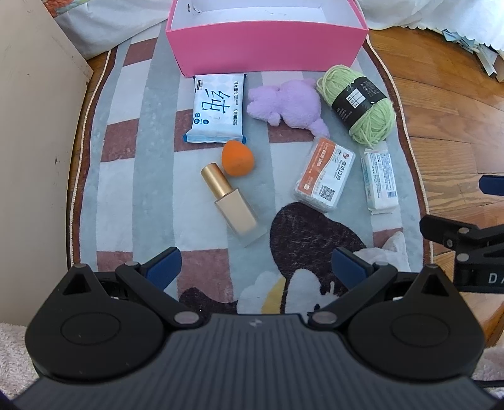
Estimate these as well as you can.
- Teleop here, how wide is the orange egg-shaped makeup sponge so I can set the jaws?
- 0.040m
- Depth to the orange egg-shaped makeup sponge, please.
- 0.285m
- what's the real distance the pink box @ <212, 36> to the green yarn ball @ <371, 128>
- 0.245m
